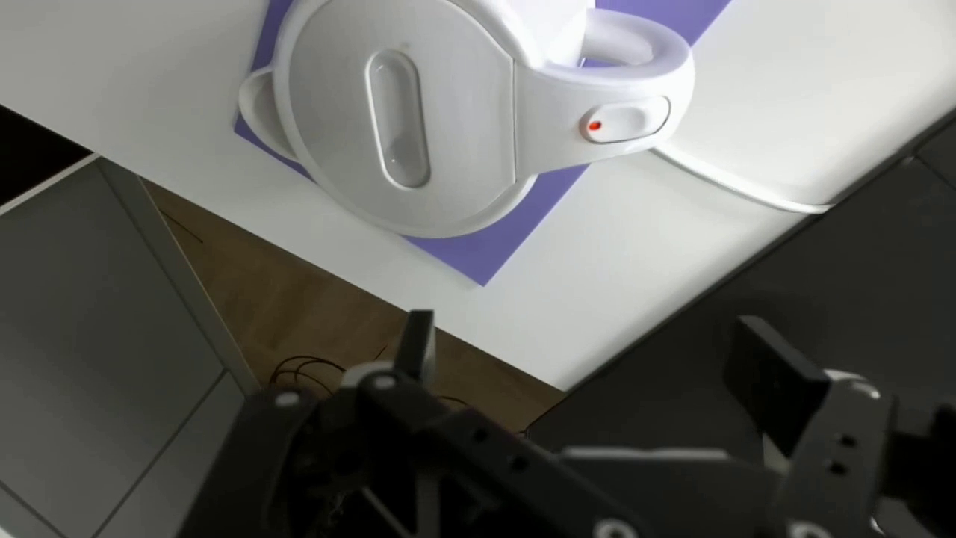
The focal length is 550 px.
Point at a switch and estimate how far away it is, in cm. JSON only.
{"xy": [618, 122], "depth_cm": 23.3}
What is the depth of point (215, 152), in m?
0.49
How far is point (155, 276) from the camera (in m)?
1.56
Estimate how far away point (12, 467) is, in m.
1.19
